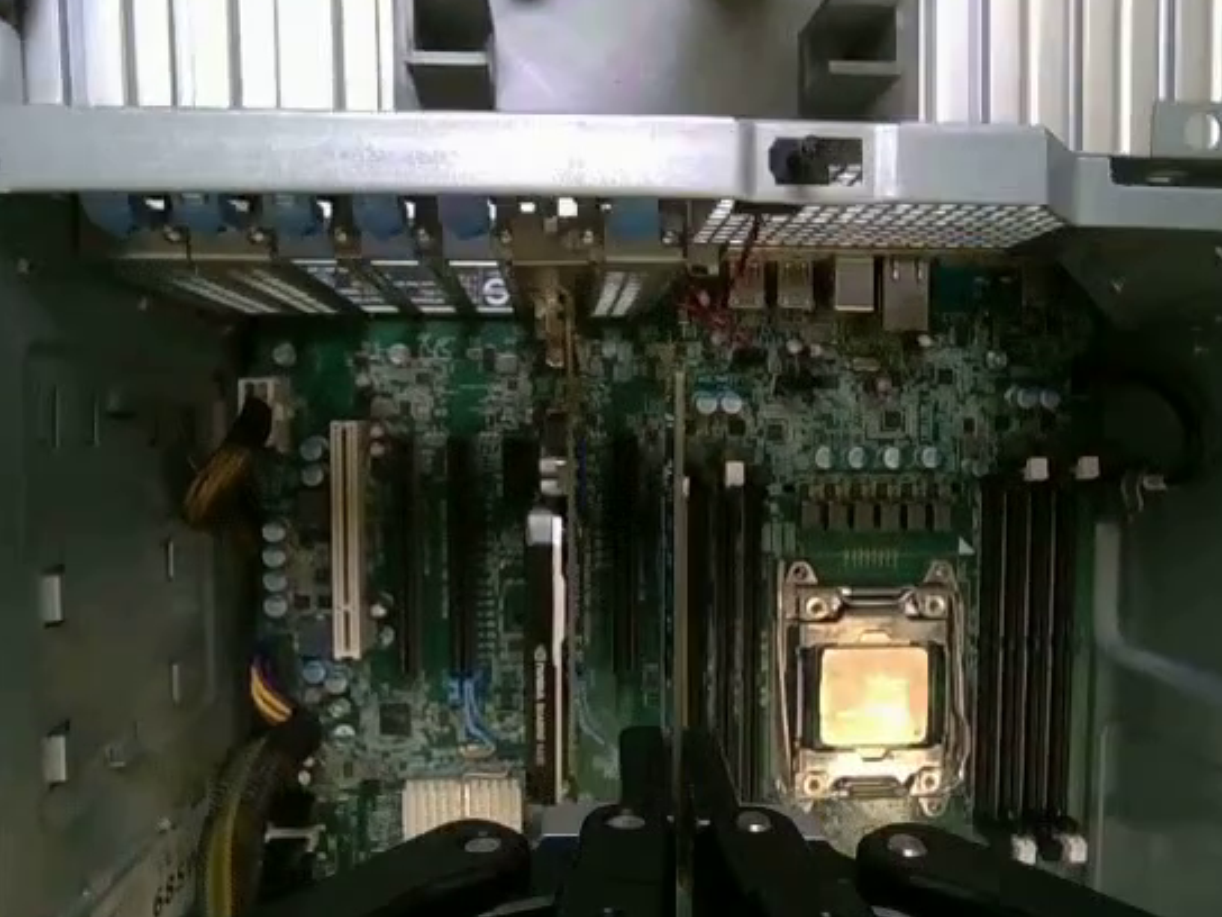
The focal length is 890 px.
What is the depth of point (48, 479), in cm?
20.5
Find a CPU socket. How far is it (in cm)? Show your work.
Pixel: (870, 664)
Opposite edges: (872, 587), (872, 796)
Apparent size = 796 - 587 = 209 px
Actual size: about 8.2 cm
Distance from the camera = focal length * actual size / apparent size = 890 * 8.2 / 209 = 34.9 cm
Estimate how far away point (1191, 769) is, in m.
0.30
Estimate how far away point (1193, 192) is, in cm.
20.5
